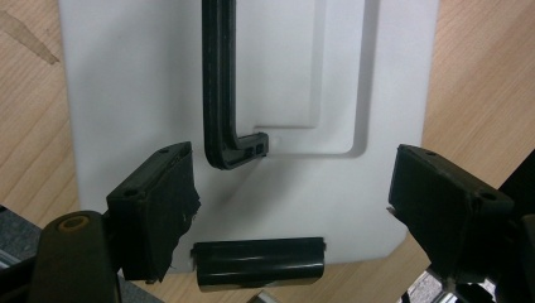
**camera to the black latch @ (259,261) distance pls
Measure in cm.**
Its depth is about 14.2 centimetres.

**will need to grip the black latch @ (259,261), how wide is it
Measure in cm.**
Probably around 2.5 centimetres.

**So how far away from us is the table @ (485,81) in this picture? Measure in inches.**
About 6.9 inches from the camera.

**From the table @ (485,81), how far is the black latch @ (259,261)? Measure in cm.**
Roughly 18.0 centimetres.

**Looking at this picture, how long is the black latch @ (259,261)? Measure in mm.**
Approximately 67 millimetres.

